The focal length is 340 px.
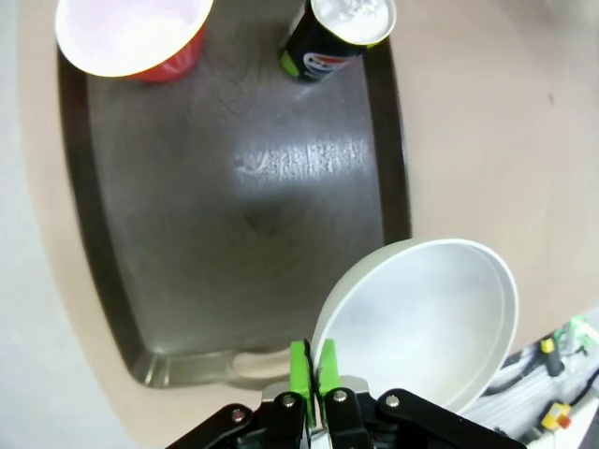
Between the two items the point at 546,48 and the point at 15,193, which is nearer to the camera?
the point at 15,193

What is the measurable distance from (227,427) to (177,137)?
22.3cm

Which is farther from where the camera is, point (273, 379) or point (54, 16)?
point (273, 379)

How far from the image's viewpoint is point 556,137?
1.083 ft

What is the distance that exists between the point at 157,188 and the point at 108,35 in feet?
0.475

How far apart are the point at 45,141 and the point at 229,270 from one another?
0.202m

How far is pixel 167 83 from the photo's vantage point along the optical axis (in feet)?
0.796

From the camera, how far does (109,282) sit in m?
0.267

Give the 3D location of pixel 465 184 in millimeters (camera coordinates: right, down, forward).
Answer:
(180, -49, 319)

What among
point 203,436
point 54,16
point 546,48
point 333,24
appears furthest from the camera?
point 546,48

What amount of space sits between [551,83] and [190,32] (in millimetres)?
423

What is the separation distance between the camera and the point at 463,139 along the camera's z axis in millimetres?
306

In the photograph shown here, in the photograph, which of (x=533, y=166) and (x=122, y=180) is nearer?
(x=122, y=180)

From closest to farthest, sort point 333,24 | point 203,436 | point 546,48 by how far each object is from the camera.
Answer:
point 203,436 → point 333,24 → point 546,48

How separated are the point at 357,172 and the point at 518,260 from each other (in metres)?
0.256

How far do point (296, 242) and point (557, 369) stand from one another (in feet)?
2.817

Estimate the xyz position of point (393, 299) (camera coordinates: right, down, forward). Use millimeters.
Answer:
(55, 37, 178)

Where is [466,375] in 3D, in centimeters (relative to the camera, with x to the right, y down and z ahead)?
(11.5, 9.5, 18.9)

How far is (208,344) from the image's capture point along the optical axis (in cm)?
31.3

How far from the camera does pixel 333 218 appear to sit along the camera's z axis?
0.993ft

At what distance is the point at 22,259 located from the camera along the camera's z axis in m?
0.245

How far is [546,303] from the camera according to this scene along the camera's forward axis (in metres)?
0.401

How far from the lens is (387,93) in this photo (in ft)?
0.912
